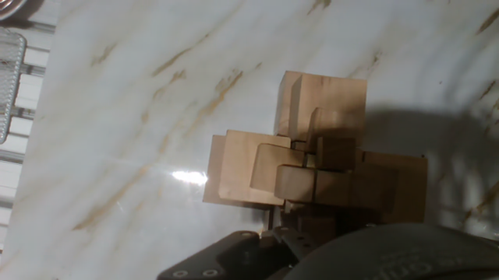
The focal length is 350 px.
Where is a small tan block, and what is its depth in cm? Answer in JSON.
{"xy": [274, 155], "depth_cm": 22.6}
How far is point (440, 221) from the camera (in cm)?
36.6
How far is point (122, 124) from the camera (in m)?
0.359
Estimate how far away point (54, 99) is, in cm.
35.9
